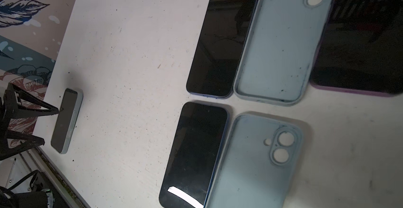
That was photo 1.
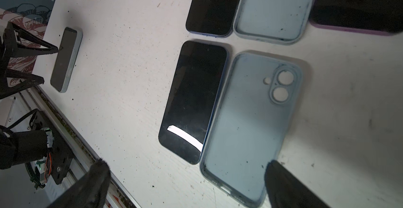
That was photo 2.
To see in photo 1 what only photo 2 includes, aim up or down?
down
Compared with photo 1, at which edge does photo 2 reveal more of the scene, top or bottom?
bottom
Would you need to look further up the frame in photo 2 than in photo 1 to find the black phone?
yes
